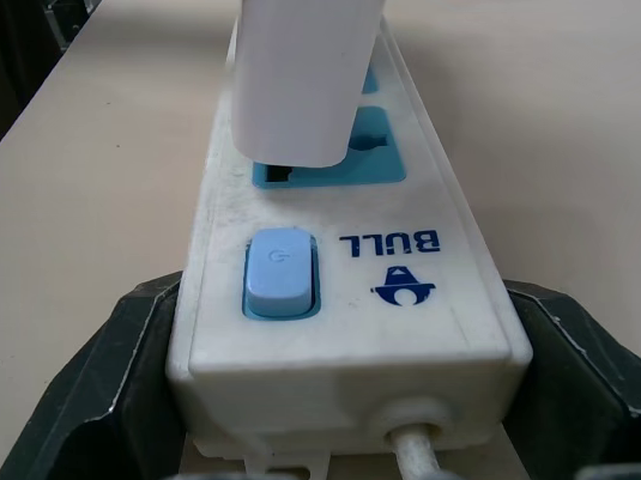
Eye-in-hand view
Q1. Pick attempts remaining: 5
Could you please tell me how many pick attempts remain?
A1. There are 5 pick attempts remaining.

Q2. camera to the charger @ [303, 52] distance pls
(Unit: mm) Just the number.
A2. 79

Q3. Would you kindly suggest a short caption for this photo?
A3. Gripper around a white power strip

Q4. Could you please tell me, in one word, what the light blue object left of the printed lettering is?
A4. Switch

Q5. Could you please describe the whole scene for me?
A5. A white power strip with blue details lies on a pale, plain surface, with dark gripper fingers on either side of it. A white plug or adapter sits over its sockets, and a white cord leaves the end nearest the camera. The brand lettering and logo appear upside down from this view.

